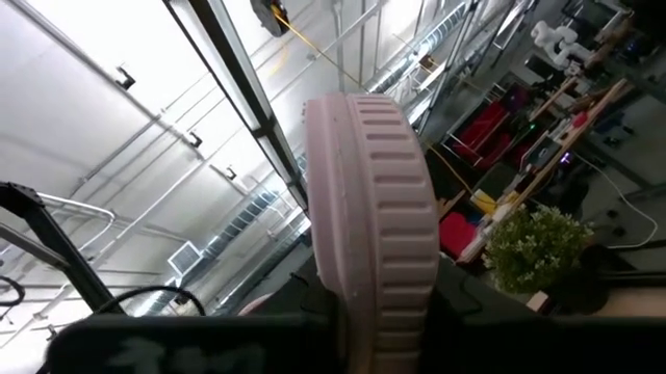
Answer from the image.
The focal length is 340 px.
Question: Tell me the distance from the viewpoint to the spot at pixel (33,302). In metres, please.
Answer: roughly 2.658 metres

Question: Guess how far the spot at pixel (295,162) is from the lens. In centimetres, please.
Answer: roughly 300.7 centimetres

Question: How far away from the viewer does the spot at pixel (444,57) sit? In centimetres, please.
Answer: roughly 505.9 centimetres

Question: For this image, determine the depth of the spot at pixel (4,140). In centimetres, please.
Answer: roughly 179.7 centimetres

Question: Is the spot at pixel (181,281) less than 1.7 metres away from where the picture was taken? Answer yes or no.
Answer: no

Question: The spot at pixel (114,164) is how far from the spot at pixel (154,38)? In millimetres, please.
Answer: roughly 981 millimetres

